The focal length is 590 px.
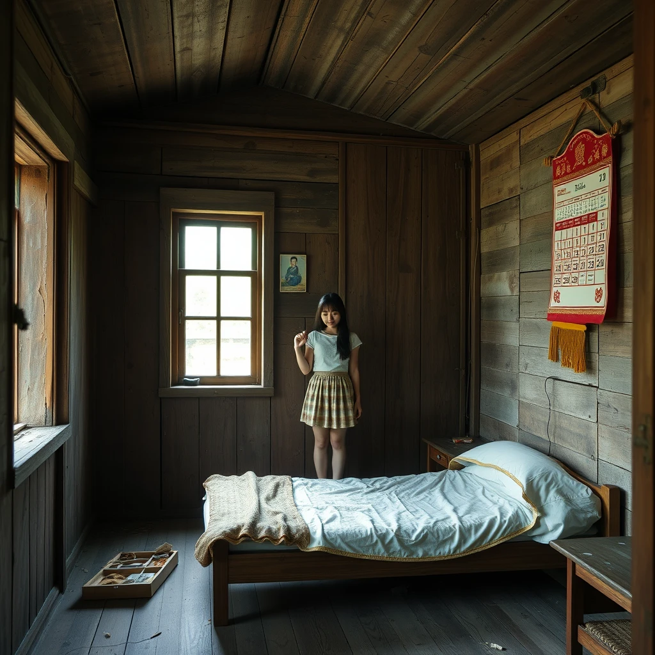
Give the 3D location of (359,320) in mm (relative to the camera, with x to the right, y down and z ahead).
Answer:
(232, -54, 4348)

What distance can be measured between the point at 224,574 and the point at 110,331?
201 cm

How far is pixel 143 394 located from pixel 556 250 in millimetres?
2811

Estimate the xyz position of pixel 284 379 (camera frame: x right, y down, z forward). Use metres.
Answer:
(-0.31, 0.38, 4.27)

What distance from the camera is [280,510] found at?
305 cm

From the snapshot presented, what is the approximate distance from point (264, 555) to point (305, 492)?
0.68 metres

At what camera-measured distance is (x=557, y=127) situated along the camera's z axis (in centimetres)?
340

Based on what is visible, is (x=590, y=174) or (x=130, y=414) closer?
(x=590, y=174)

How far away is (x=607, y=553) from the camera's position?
2.41 metres

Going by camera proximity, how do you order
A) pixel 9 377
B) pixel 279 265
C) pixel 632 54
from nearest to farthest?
pixel 9 377 → pixel 632 54 → pixel 279 265

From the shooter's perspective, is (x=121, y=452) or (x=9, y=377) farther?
(x=121, y=452)

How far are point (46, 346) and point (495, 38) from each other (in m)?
2.70

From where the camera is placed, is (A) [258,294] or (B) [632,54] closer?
(B) [632,54]

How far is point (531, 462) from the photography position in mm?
3121

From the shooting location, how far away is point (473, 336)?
14.4ft

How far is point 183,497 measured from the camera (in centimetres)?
412

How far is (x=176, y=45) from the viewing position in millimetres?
3227

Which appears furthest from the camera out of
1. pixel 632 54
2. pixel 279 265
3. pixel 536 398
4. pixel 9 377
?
pixel 279 265

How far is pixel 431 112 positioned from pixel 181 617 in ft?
11.1

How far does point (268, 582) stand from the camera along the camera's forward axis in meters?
2.77

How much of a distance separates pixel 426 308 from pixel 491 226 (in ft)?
2.46

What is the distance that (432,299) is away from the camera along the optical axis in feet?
14.6

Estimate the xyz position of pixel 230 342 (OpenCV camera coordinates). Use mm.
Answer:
(-699, 108, 4273)
